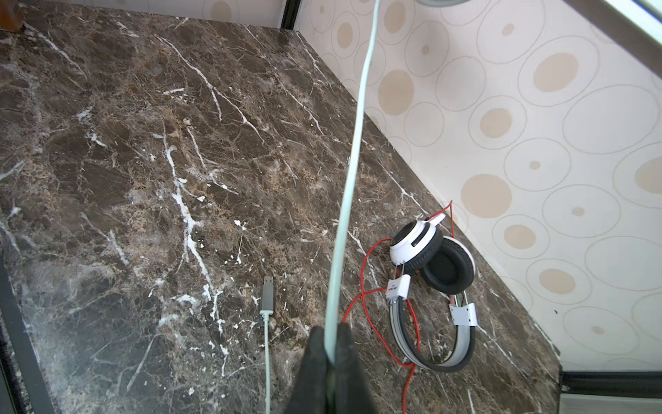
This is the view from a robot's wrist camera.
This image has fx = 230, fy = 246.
Checking pixel <159, 140> against pixel <156, 52>, the farther from the camera turns out to be pixel <156, 52>.
Checking pixel <584, 331> against pixel <116, 159>, the farther from the camera turns out to be pixel <584, 331>.
Checking pixel <473, 107> against pixel <451, 398>, the farther from the camera turns out to be pixel <473, 107>.
The z-distance from the camera to pixel <580, 235> is 0.461 meters.
Pixel <473, 107> lies at a distance from pixel <159, 140> of about 0.617 meters.
distance from pixel <451, 398> to pixel <584, 331> is roughly 0.386 meters
The segment joining pixel <580, 235> and pixel <156, 52> has a length of 0.904 meters.
